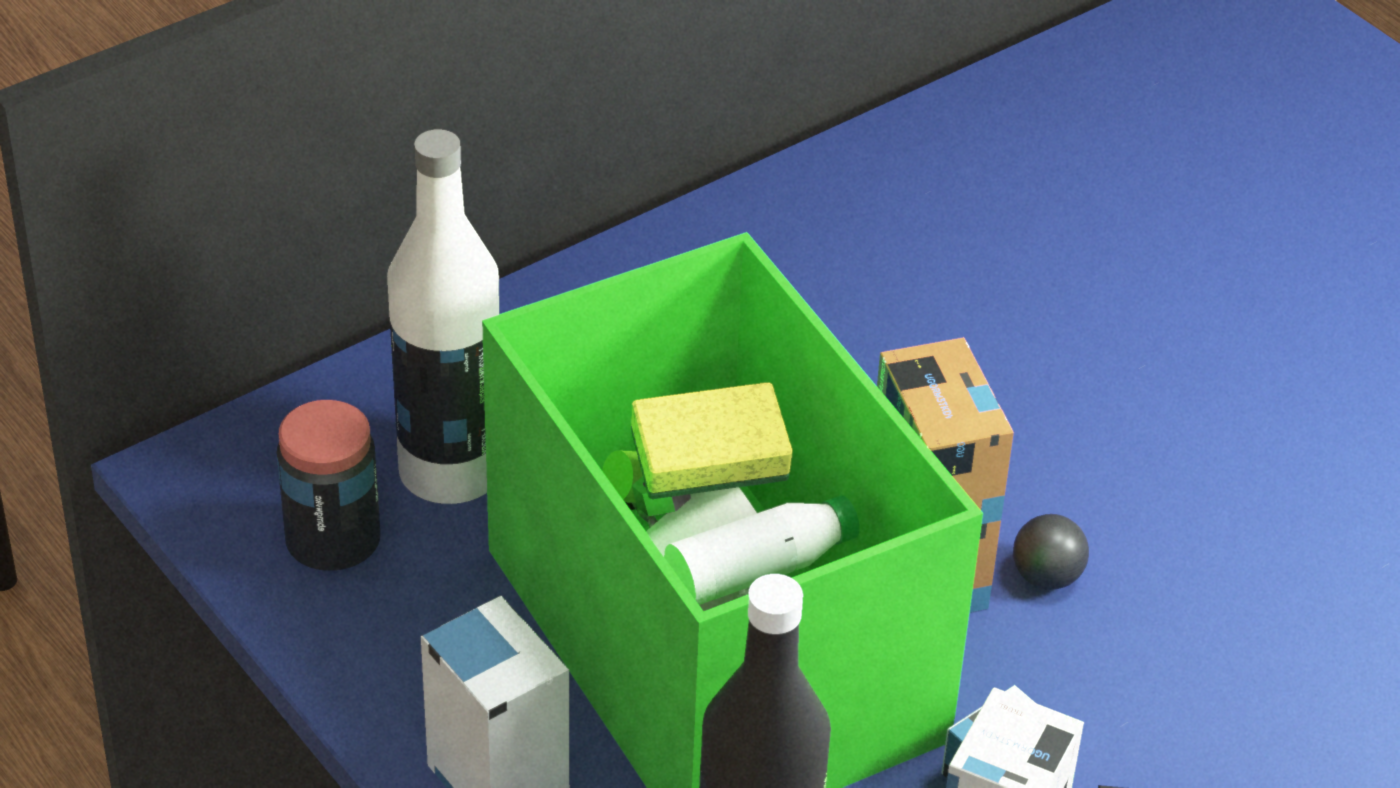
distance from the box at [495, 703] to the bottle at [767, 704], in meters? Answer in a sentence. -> The distance from the box at [495, 703] to the bottle at [767, 704] is 0.21 m.
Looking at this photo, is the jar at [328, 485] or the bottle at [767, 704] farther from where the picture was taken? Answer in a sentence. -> Out of the jar at [328, 485] and the bottle at [767, 704], the one further from the camera is the jar.
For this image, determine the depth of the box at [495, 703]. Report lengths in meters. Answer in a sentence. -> Along the camera's viewing axis, the box at [495, 703] is 1.81 m out.
